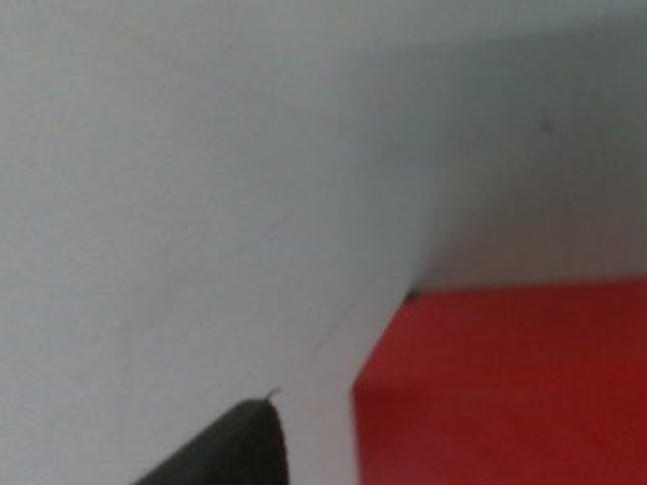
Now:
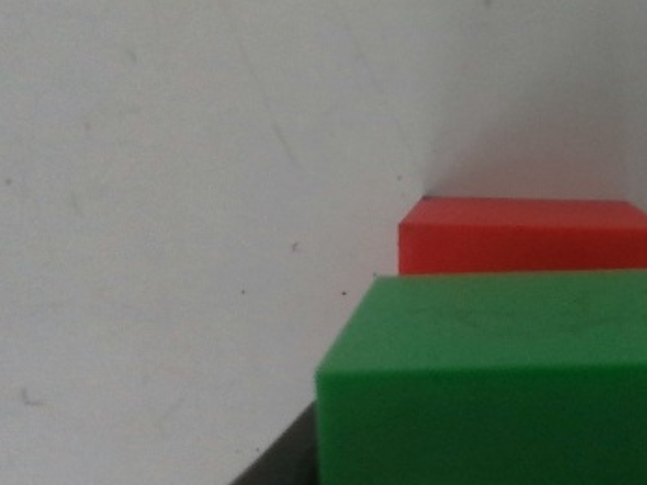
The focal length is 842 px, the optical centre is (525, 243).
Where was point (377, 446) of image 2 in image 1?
moved
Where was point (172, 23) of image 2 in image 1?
out of view
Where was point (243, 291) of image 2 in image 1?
out of view
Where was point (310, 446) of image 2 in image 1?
on the gripper
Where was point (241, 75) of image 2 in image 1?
out of view
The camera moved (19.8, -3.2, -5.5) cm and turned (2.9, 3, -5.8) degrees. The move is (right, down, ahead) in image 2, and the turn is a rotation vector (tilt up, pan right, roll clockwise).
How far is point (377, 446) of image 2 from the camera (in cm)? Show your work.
Same point in image 1: it moved, so can't triangulate
Depth by eye: about 9.3 cm
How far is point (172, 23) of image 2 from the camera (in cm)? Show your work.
Same point in image 1: out of view, so can't triangulate
Depth by eye: about 19.3 cm
